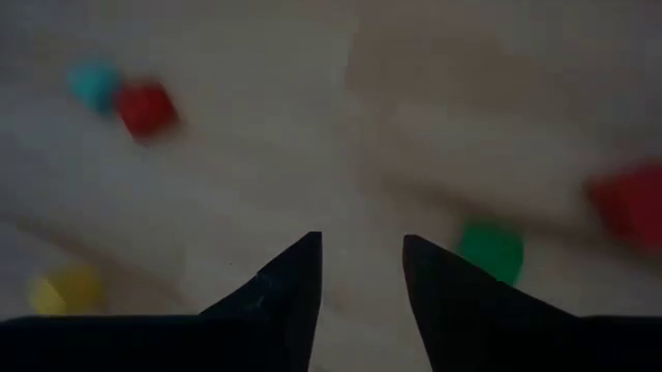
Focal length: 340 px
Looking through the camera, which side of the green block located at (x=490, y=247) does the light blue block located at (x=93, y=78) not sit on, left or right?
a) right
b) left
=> a
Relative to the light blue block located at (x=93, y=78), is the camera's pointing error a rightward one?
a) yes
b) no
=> a
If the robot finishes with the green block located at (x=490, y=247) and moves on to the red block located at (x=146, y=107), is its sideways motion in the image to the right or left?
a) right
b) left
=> b
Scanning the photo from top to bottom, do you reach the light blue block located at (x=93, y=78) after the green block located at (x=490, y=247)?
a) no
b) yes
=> a
